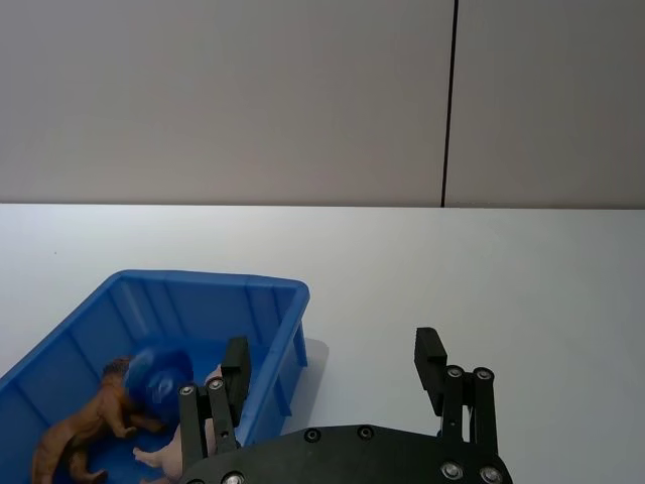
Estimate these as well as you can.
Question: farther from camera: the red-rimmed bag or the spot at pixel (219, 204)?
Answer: There isn't a red-rimmed bag in this view.

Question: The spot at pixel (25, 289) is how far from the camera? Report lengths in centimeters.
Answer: 46.2 cm

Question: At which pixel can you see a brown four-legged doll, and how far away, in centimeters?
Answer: (85, 430), 26.6 cm

